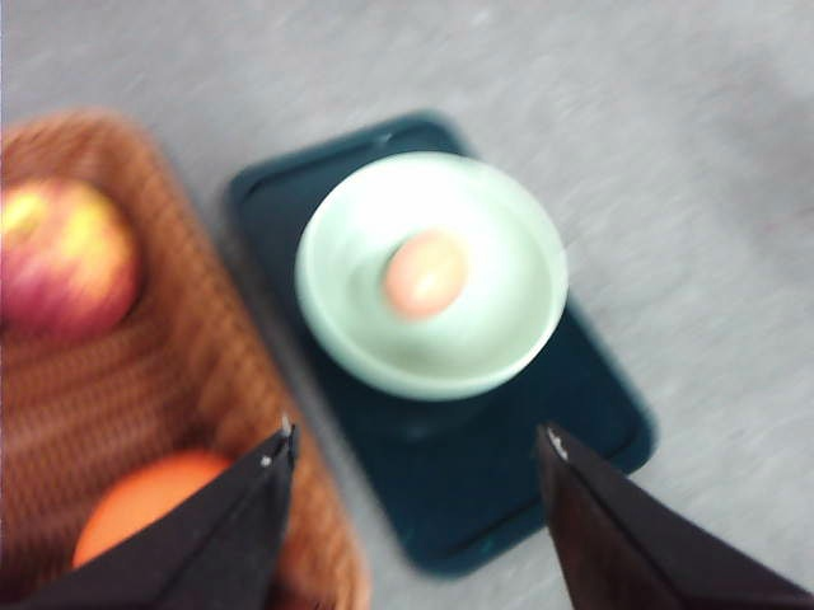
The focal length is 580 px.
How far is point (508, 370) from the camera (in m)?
0.28
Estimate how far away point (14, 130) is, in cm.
28.9
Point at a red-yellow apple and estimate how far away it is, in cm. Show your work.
Position in the image: (71, 270)
Edges: (69, 179), (69, 337)
Span in the image = 337 - 179 = 158 px
True span: about 7.4 cm
Distance from the camera = focal length * true span / span in the image = 580 * 7.4 / 158 = 27.2 cm
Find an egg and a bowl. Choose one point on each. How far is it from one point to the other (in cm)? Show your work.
Egg: at (427, 270), depth: about 34.9 cm
Bowl: at (462, 352), depth: about 32.6 cm
Offset in the image plane: about 5.2 cm
Depth offset = 34.9 - 32.6 = 2.3 cm
Straight-line distance = sqrt(offset in the image plane^2 + depth offset^2) = sqrt(5.2^2 + 2.3^2) = 5.7 cm
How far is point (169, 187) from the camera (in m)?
0.29
